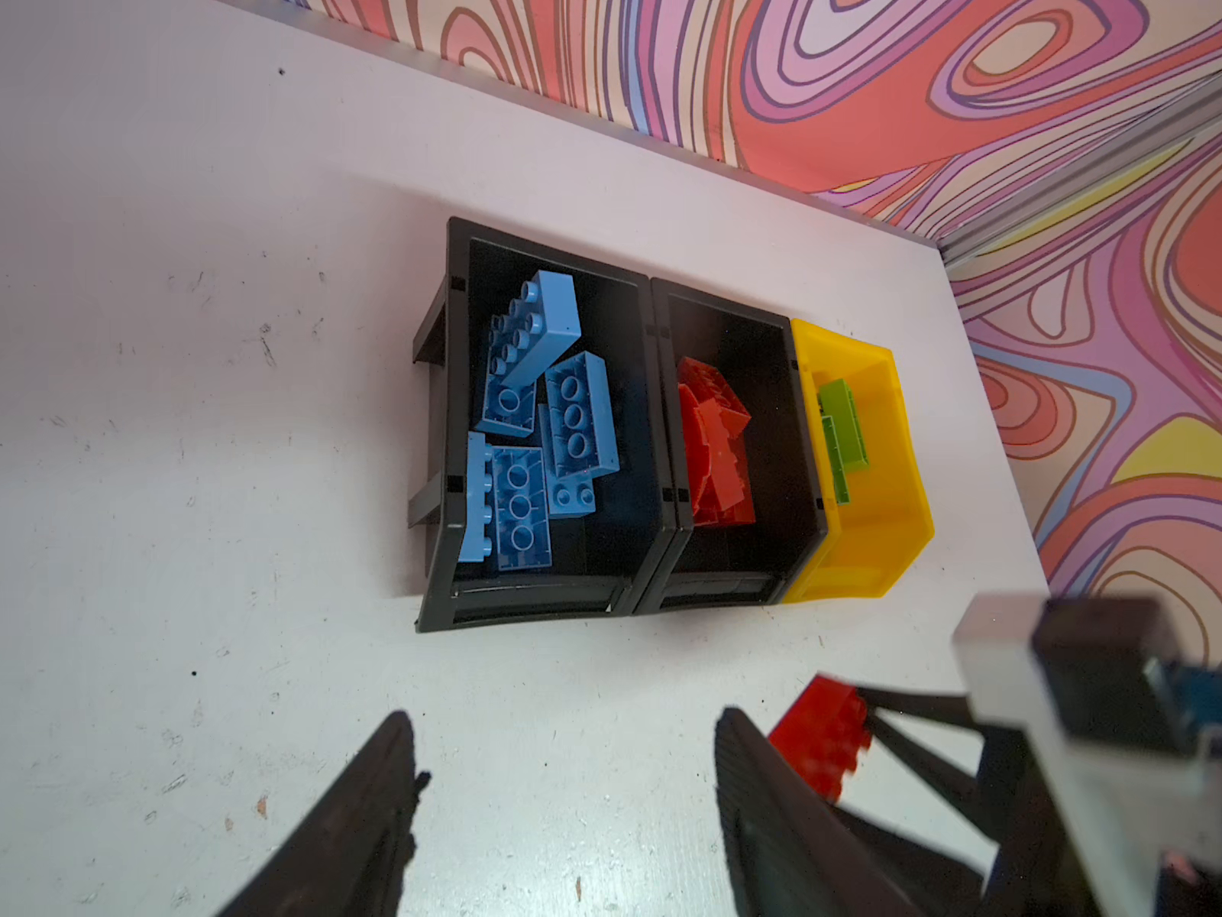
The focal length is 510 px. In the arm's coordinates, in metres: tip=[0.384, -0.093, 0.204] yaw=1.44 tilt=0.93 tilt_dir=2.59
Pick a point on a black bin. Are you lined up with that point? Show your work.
Black bin: pixel (610, 545)
Where the gripper would land if lowered vertically: (377, 686)
Error right in the image ≈ 0.113 m
Error up in the image ≈ 0.068 m
Image right, in the arm's axes = (cos(yaw), sin(yaw)) = (cos(1.44), sin(1.44)) = (0.130, 0.991)
Image up, in the arm's axes = (-sin(yaw), cos(yaw)) = (-0.991, 0.130)
Move = error right × image right + error up × image up = 0.113 × (0.130, 0.991) + 0.068 × (-0.991, 0.130) = (-0.053, 0.121) m
New position = tip + move = (0.384, -0.093) + (-0.053, 0.121) = (0.331, 0.028) m
Length of the move = √((-0.053)² + 0.121²) = 0.132 m
Lined up (within 0.02 m)? 0.132 ≥ 0.02, so no
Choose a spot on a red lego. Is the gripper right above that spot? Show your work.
Red lego: pixel (819, 737)
Where the gripper would land if lowered vertically: (377, 686)
Error right in the image ≈ 0.195 m
Error up in the image ≈ -0.022 m
Image right, in the arm's axes = (cos(yaw), sin(yaw)) = (cos(1.44), sin(1.44)) = (0.130, 0.991)
Image up, in the arm's axes = (-sin(yaw), cos(yaw)) = (-0.991, 0.130)
Move = error right × image right + error up × image up = 0.195 × (0.130, 0.991) + (-0.022) × (-0.991, 0.130) = (0.047, 0.190) m
New position = tip + move = (0.384, -0.093) + (0.047, 0.190) = (0.431, 0.097) m
Length of the move = √(0.047² + 0.190²) = 0.196 m
Lined up (within 0.02 m)? 0.196 ≥ 0.02, so no
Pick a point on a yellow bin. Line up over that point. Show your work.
Yellow bin: pixel (880, 529)
Where the gripper would land if lowered vertically: (377, 686)
Error right in the image ≈ 0.366 m
Error up in the image ≈ 0.100 m
Image right, in the arm's axes = (cos(yaw), sin(yaw)) = (cos(1.44), sin(1.44)) = (0.130, 0.991)
Image up, in the arm's axes = (-sin(yaw), cos(yaw)) = (-0.991, 0.130)
Move = error right × image right + error up × image up = 0.366 × (0.130, 0.991) + 0.100 × (-0.991, 0.130) = (-0.052, 0.376) m
New position = tip + move = (0.384, -0.093) + (-0.052, 0.376) = (0.332, 0.283) m
Length of the move = √((-0.052)² + 0.376²) = 0.380 m
Lined up before moving (within 0.02 m)? 0.380 ≥ 0.02, so no
